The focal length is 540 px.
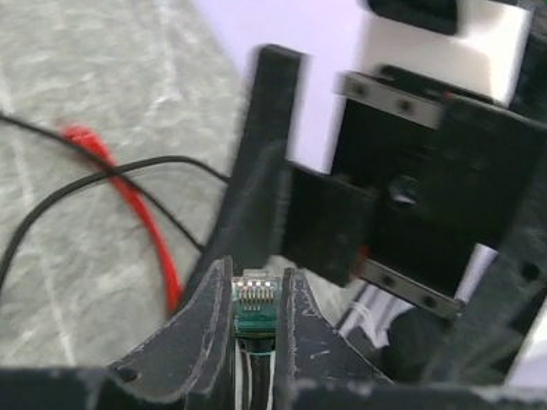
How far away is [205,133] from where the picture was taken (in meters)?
0.63

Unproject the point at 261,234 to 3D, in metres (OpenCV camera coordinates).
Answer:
(-0.005, 0.013, 0.230)

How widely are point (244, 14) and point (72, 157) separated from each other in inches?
17.47

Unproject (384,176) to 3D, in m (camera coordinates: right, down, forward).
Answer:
(0.047, -0.012, 0.230)

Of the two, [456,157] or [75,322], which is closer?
[456,157]

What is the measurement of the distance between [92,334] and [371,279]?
0.23 m

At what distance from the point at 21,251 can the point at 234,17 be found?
1.807 ft

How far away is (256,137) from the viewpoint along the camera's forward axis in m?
0.22

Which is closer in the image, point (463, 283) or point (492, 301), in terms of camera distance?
point (492, 301)

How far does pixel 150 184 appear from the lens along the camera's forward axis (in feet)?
1.67

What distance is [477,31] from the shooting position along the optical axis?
0.619 ft

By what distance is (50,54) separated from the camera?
498mm

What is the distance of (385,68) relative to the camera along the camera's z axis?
21.3cm

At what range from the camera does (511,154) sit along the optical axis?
18.4cm

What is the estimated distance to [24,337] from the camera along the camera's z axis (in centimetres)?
34.1

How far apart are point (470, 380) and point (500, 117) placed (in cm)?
9.0

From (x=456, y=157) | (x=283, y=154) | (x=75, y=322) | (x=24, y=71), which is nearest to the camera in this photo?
(x=456, y=157)
